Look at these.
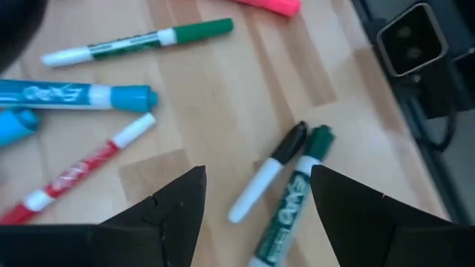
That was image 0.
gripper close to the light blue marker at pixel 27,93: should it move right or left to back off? right
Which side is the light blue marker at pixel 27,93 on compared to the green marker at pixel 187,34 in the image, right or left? left
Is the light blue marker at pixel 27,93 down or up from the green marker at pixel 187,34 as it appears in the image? down
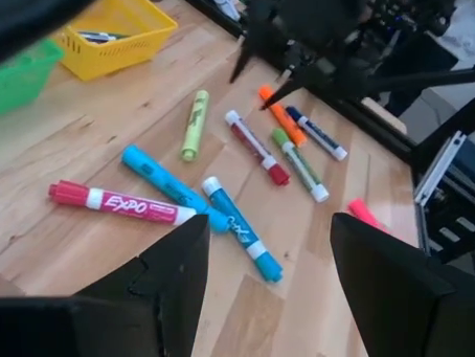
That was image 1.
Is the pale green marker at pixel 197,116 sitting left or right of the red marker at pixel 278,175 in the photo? left
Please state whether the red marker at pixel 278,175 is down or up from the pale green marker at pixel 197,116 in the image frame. down
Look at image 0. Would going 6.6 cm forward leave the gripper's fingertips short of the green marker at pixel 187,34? yes
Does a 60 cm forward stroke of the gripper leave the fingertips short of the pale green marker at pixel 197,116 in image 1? no
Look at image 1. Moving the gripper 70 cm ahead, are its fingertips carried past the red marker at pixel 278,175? yes
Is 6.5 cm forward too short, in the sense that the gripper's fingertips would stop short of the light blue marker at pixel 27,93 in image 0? no
